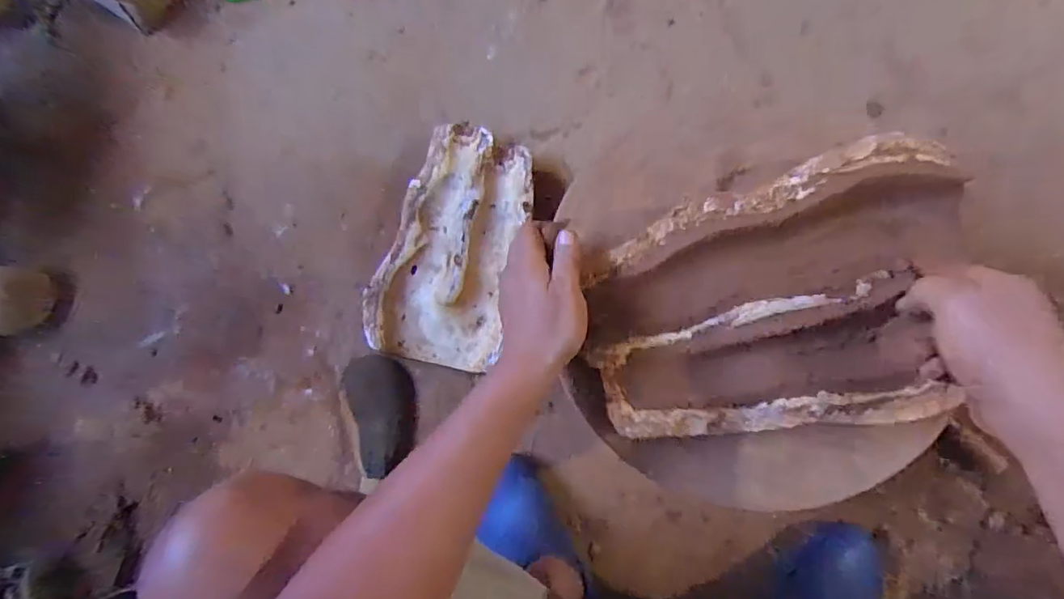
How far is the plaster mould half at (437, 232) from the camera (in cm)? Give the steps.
Opposite edges: (476, 125), (423, 361)
Actual size ≈ 36.6 cm
Size in pixels = √((476 − 423)² + (361 − 125)²) = 242 px
Focal length ≈ 520 px
Distance from the camera = focal length × actual size ÷ size in pixels = 520 × 36.6 ÷ 242 = 78.6 cm
